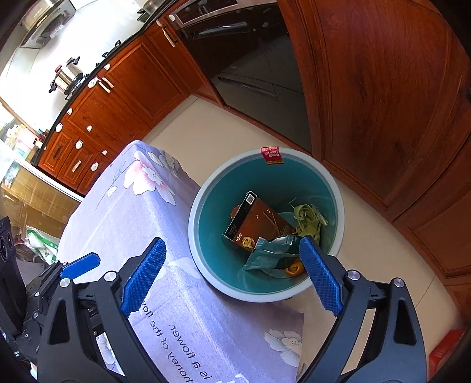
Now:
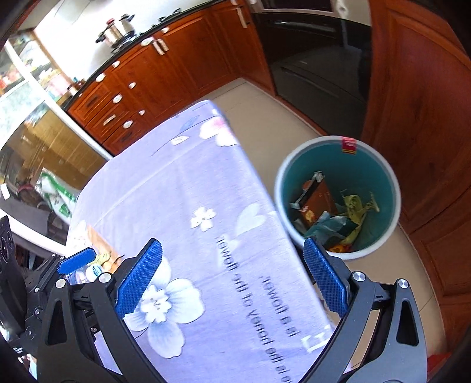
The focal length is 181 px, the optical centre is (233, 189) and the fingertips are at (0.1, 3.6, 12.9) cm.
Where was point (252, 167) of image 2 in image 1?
[163, 212]
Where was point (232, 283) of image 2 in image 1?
[152, 328]
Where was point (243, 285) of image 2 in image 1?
[159, 331]
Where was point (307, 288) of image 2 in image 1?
[209, 339]
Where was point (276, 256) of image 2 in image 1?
[177, 307]
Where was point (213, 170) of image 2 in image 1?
[130, 221]
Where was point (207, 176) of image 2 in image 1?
[127, 229]
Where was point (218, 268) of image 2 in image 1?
[141, 315]
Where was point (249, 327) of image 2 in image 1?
[172, 366]
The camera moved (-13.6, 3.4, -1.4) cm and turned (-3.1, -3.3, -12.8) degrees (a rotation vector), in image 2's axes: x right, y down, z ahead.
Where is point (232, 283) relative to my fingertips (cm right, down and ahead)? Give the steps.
Same point in image 1: (152, 328)
Lens distortion: too large to triangulate
Estimated depth: about 20.2 cm
Right of the camera: about -0.1 cm
Down from the camera: about 11.6 cm
Offset = (right, down, depth) - fingertips = (-0.1, 11.6, 20.2) - (0.1, 3.6, 12.9) = (-0.2, 8.0, 7.3) cm
Is that point where the fingertips would close? no
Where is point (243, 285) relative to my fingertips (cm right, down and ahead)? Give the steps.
Same point in image 1: (159, 331)
Lens distortion: too large to triangulate
Estimated depth: about 19.7 cm
Right of the camera: about 1.3 cm
Down from the camera: about 11.6 cm
Offset = (right, down, depth) - fingertips = (1.3, 11.6, 19.7) - (0.1, 3.6, 12.9) = (1.2, 8.0, 6.8) cm
Is that point where the fingertips would close? no
